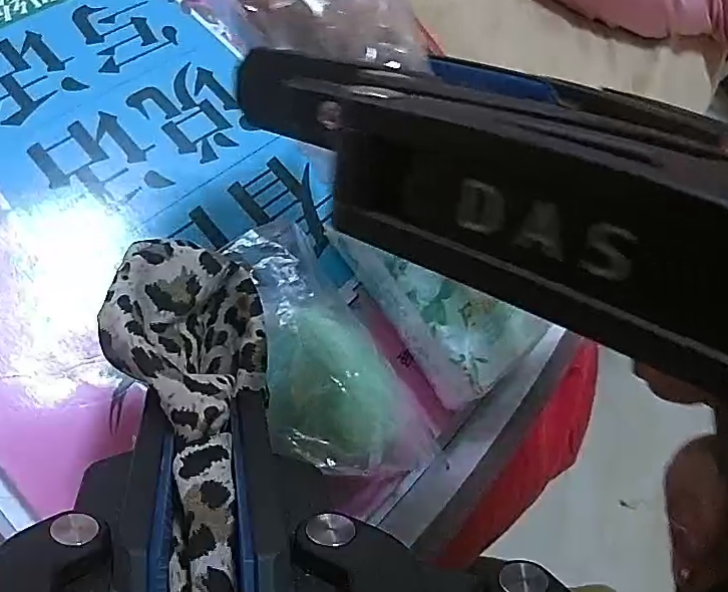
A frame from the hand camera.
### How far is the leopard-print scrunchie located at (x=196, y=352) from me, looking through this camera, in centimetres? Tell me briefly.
The camera is 11.6 centimetres from the leopard-print scrunchie located at (x=196, y=352).

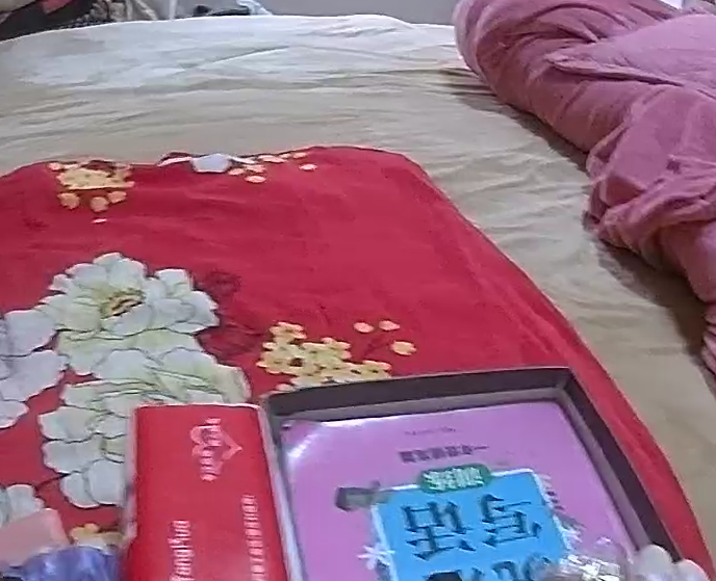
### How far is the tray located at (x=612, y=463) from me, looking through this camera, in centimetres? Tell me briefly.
The camera is 39.0 centimetres from the tray located at (x=612, y=463).

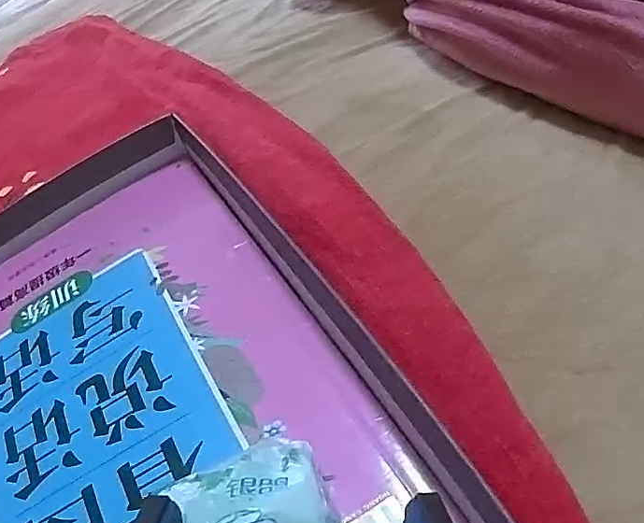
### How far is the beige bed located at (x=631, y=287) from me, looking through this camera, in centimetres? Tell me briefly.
The camera is 21.6 centimetres from the beige bed located at (x=631, y=287).

